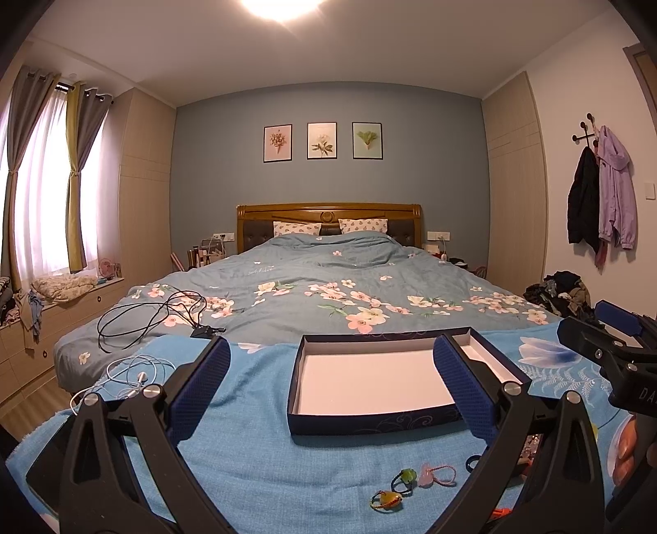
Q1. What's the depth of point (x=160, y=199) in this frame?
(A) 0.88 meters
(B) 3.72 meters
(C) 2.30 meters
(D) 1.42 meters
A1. C

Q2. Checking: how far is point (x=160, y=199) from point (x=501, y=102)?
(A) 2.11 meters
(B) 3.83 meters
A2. B

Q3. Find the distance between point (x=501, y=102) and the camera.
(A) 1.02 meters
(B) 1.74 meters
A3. B

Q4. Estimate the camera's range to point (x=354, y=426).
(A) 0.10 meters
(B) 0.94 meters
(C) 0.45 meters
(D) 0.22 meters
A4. D

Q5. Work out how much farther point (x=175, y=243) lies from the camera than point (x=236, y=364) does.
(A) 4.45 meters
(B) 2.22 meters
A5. B

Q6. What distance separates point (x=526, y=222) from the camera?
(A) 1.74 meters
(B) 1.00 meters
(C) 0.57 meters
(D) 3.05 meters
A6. A

